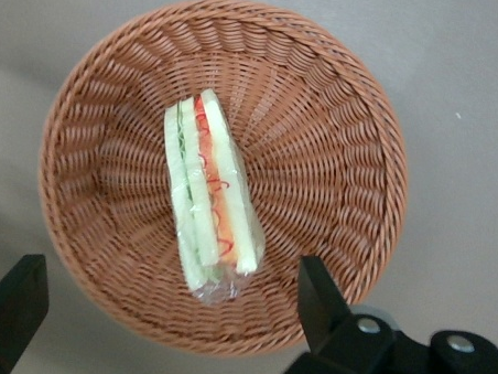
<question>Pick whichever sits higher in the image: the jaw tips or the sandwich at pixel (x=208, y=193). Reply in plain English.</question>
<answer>The sandwich at pixel (x=208, y=193) is higher in the image.</answer>
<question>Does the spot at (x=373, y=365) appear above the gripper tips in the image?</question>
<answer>No.</answer>
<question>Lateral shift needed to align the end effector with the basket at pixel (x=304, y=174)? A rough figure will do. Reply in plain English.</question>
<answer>With respect to the gripper tips, the lateral displacement of the basket at pixel (x=304, y=174) is 4 in right.</answer>
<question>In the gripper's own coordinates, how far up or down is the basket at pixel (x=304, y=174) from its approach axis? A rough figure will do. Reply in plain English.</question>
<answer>The up/down move of the end effector in its own frame that lines it up with the basket at pixel (x=304, y=174) is 1 in down.</answer>
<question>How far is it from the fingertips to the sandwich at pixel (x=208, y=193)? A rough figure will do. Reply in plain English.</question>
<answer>From the end effector fingertips to the sandwich at pixel (x=208, y=193) it is 5 in.</answer>
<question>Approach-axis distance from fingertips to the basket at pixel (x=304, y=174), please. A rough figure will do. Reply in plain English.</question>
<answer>The along-axis distance from the fingertips to the basket at pixel (x=304, y=174) works out to 8 in.</answer>
